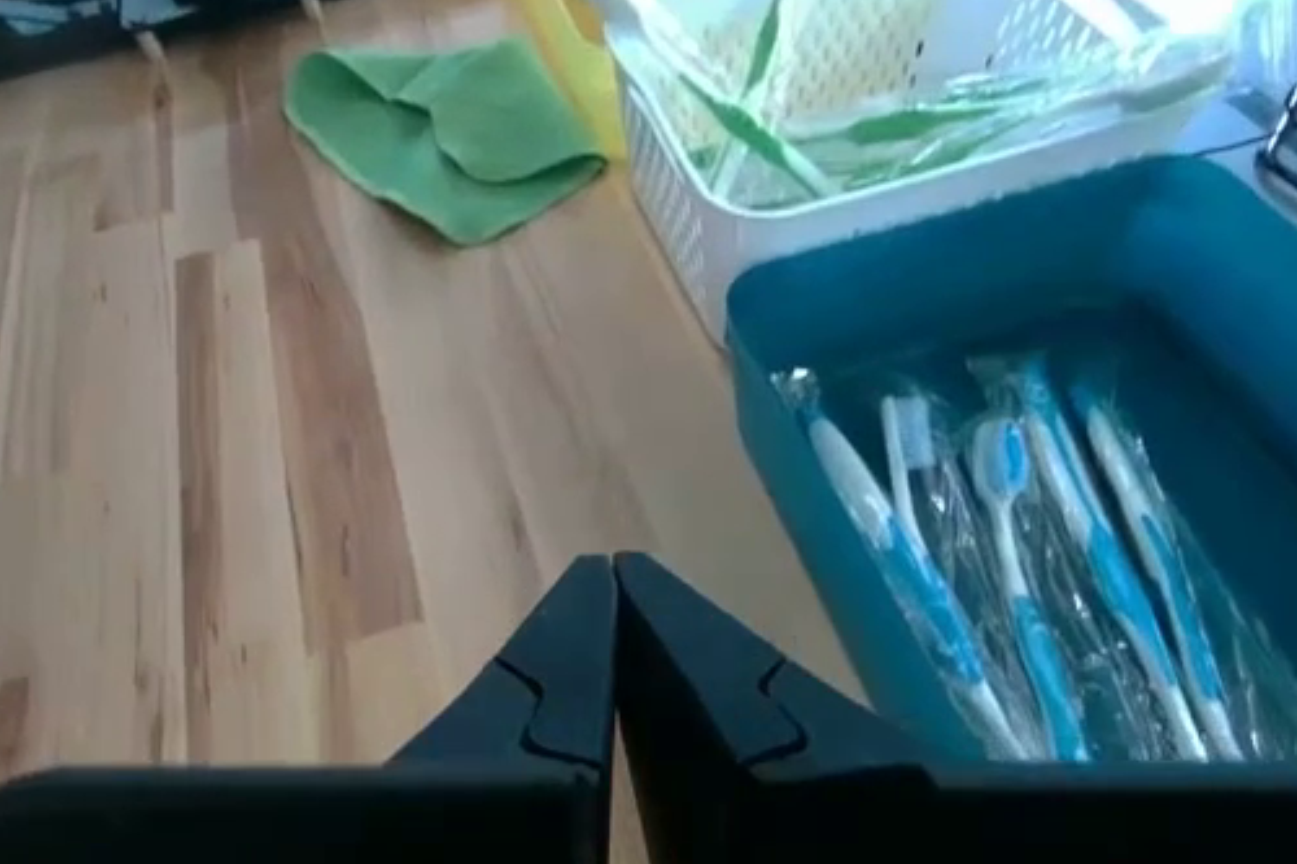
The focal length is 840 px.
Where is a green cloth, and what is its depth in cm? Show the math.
Pixel: (450, 128)
Endpoints: (355, 183), (536, 58)
Span in pixels = √((536 − 355)² + (183 − 58)²) = 220 px
Real span ≈ 12.4 cm
Depth = focal length × real span ÷ span in pixels = 840 × 12.4 ÷ 220 = 47.3 cm
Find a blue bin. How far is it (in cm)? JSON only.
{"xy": [1140, 258], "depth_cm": 31.9}
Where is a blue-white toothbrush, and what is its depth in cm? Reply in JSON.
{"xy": [1059, 463], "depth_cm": 29.6}
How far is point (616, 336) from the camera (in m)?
0.364
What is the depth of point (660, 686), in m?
0.078
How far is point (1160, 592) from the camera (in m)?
0.271
